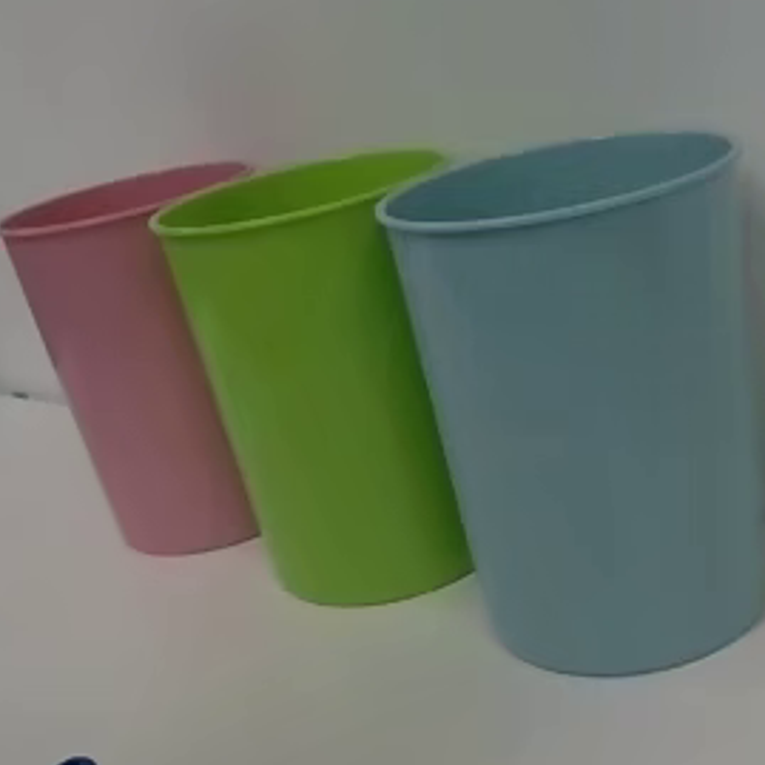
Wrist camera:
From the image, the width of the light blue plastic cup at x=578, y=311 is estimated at 5.6 inches.
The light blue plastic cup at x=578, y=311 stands 8.7 inches high.
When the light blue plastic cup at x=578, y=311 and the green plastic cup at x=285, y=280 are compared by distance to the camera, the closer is the light blue plastic cup.
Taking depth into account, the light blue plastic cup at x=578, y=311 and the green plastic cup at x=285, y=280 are 6.7 inches apart.
